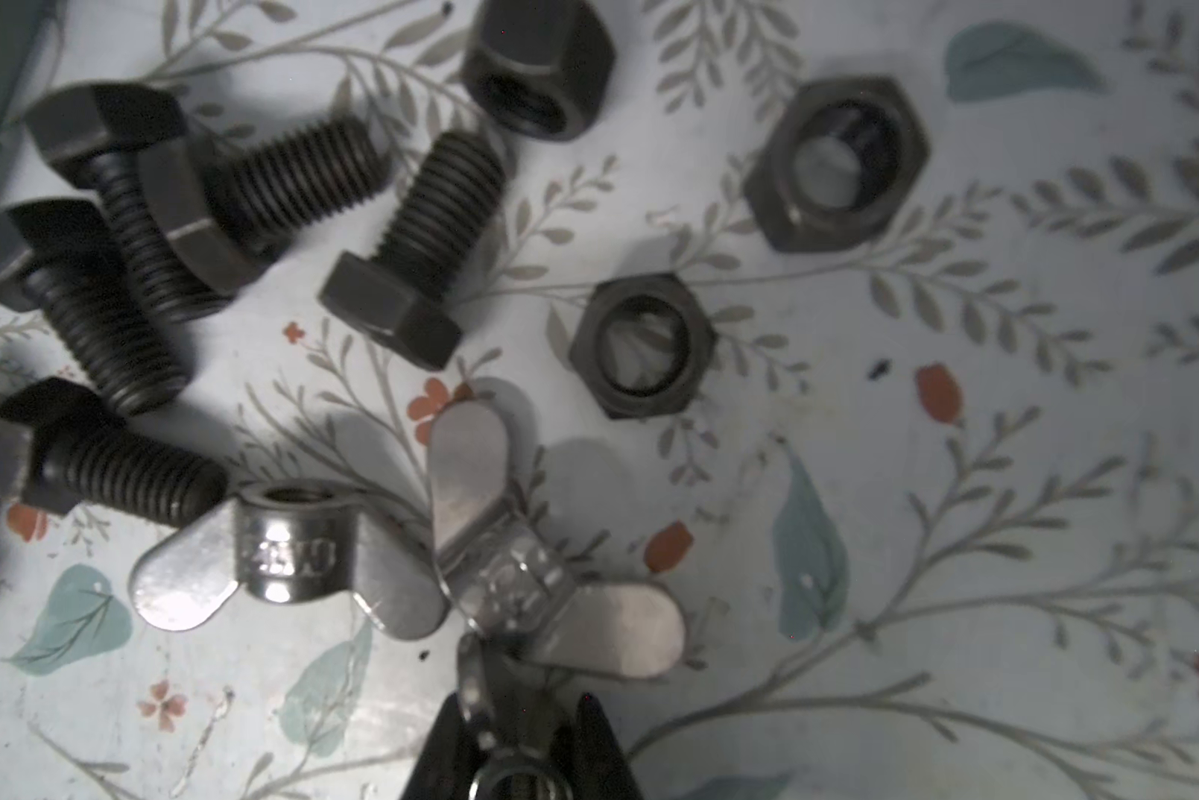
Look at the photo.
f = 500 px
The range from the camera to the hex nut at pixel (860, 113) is 7.3 cm.
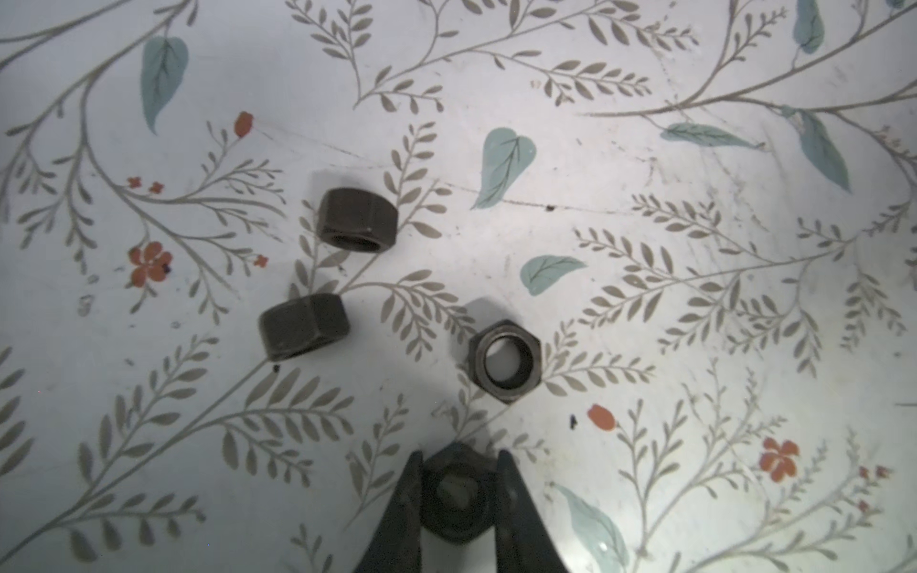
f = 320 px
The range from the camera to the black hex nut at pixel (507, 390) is 9.3 cm.
